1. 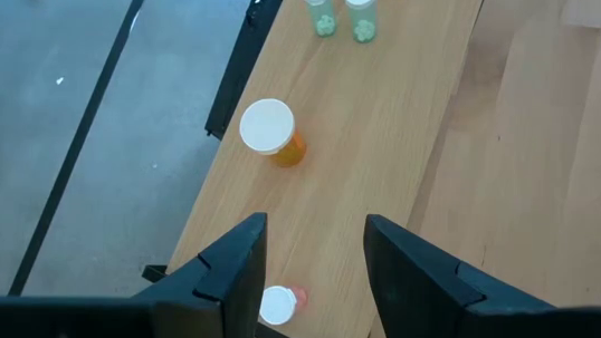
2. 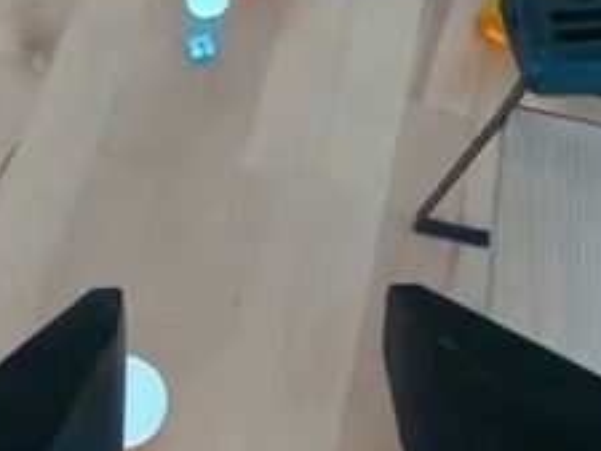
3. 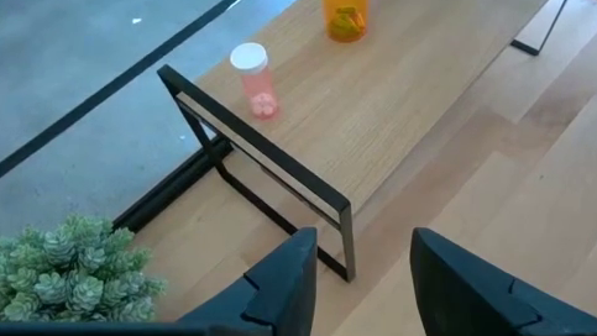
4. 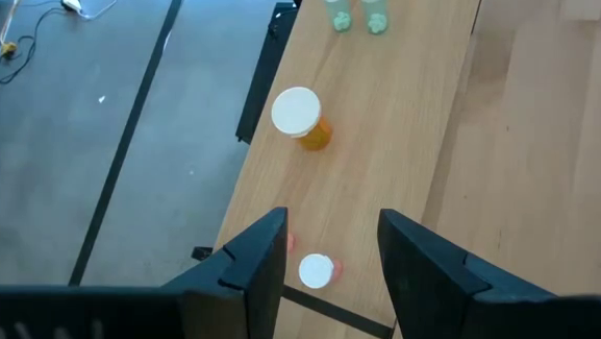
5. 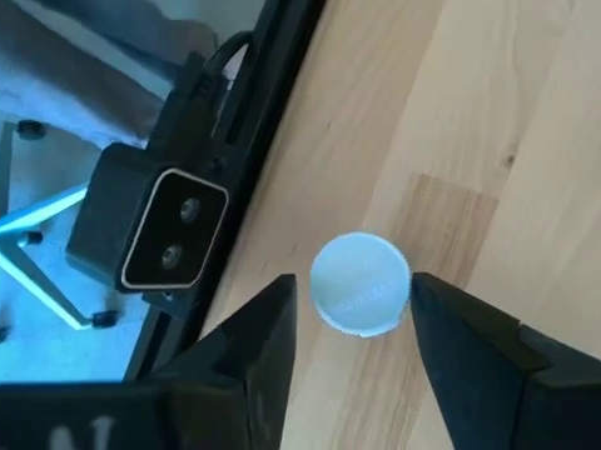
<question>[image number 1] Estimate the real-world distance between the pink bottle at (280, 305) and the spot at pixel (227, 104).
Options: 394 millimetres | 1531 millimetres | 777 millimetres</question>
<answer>777 millimetres</answer>
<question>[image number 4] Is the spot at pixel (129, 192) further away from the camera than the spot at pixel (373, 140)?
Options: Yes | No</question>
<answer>Yes</answer>
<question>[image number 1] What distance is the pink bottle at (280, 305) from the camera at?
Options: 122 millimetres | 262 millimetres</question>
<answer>262 millimetres</answer>
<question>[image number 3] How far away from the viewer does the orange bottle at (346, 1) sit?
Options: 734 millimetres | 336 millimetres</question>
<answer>336 millimetres</answer>
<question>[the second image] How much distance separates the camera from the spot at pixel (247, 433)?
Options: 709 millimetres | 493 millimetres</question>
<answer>493 millimetres</answer>
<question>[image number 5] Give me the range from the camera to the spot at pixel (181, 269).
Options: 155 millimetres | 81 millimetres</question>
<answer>155 millimetres</answer>
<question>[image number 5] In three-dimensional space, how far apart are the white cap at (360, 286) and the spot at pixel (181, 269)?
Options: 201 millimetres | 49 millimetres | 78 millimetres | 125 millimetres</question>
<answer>78 millimetres</answer>
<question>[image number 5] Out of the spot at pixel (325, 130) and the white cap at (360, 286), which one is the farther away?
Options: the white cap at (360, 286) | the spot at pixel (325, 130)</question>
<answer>the spot at pixel (325, 130)</answer>
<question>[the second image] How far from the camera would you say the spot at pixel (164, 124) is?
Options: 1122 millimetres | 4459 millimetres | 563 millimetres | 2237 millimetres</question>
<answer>563 millimetres</answer>
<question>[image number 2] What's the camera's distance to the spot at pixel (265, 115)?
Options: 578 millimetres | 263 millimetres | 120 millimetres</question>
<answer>578 millimetres</answer>
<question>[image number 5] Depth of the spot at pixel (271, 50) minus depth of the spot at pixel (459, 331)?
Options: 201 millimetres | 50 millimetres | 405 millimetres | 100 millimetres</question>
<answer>100 millimetres</answer>
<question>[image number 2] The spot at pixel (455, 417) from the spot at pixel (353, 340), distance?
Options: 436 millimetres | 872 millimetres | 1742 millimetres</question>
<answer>436 millimetres</answer>
